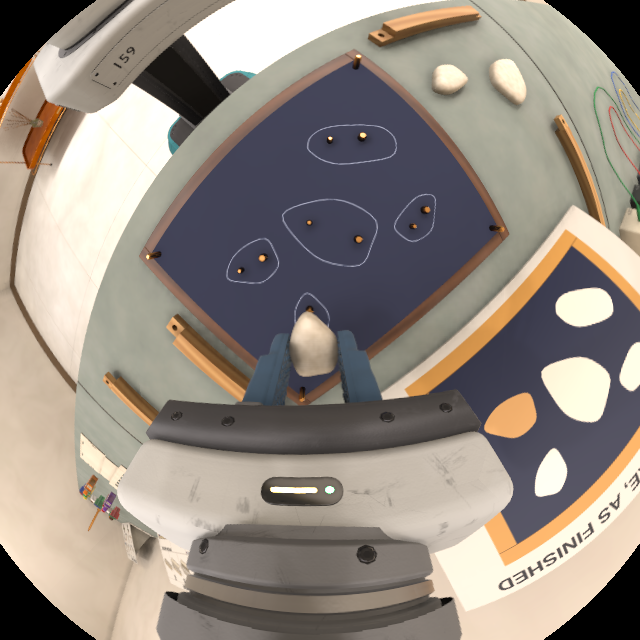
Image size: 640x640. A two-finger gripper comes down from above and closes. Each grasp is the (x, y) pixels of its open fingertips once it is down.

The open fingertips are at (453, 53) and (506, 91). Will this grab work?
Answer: No

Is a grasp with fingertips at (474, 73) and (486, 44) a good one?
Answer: No

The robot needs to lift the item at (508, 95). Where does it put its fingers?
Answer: [[481, 62], [528, 98]]

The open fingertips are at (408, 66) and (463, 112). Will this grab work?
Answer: No

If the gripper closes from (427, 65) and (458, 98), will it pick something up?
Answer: Yes

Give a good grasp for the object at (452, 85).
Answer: [[425, 64], [462, 99]]

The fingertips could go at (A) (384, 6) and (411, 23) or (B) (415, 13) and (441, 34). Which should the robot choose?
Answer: B

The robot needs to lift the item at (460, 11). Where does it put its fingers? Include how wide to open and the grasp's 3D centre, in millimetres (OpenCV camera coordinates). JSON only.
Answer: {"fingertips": [[409, 11], [454, 35]], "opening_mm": 59, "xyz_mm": [132, -348, 83]}

